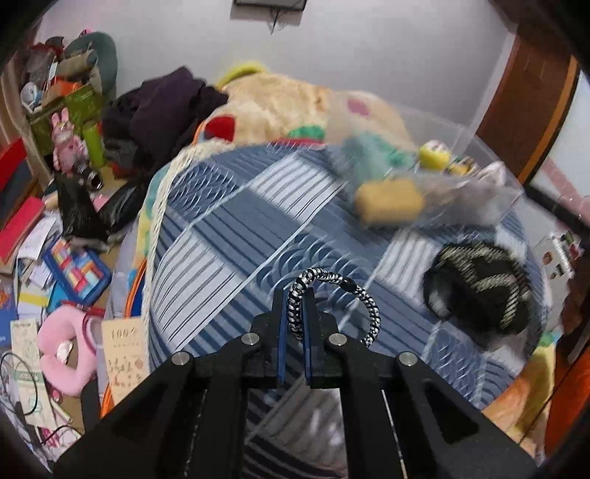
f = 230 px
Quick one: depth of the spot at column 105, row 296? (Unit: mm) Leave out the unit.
323
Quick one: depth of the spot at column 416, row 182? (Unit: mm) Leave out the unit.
155
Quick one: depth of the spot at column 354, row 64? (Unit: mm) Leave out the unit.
1154
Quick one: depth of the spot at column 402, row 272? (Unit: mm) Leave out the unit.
182
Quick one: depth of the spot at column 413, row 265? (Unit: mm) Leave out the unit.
187
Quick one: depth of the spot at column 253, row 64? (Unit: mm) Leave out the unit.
1077
